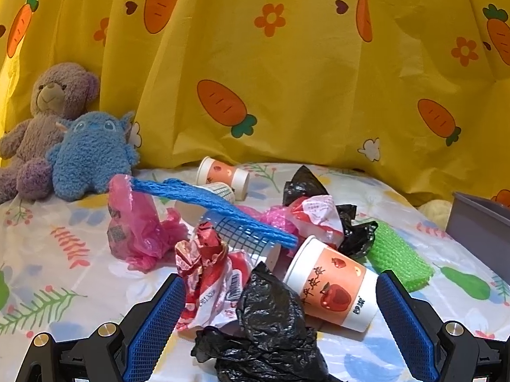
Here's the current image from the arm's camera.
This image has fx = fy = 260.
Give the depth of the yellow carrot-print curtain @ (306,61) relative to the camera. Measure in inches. 18.9 in.
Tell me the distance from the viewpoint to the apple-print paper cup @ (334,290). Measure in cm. 20.0 cm.
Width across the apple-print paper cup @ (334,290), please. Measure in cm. 5.8 cm.
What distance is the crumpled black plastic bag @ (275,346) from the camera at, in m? 0.146 m.
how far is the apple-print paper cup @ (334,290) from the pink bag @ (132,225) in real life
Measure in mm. 203 mm.
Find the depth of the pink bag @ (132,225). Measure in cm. 23.7 cm.
